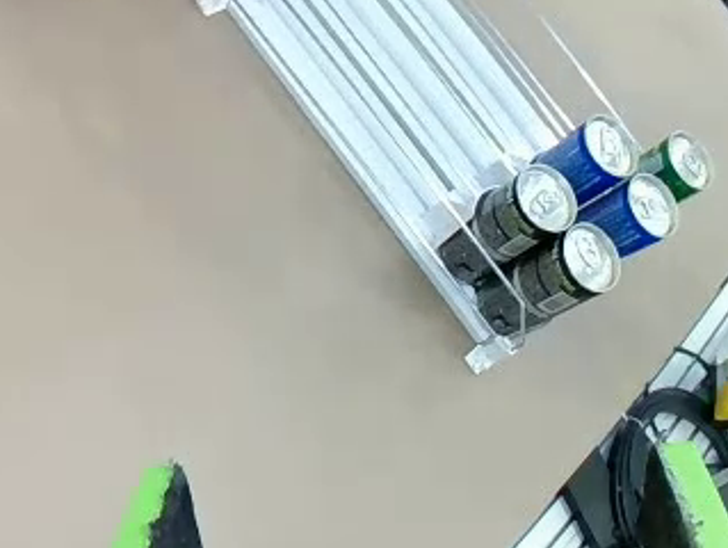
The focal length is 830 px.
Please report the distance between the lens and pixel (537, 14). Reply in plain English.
Roughly 83 centimetres from the viewpoint.

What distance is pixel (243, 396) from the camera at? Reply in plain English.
Estimated at 56 centimetres.

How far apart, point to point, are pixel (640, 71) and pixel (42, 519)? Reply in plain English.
Estimated: 76 centimetres.

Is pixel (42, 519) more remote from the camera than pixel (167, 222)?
no

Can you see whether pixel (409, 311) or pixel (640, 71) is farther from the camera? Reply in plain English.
That's pixel (640, 71).

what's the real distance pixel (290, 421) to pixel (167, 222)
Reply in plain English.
~16 centimetres

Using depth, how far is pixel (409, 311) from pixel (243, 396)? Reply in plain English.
They're about 15 centimetres apart.

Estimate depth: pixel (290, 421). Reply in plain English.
57 centimetres or so.

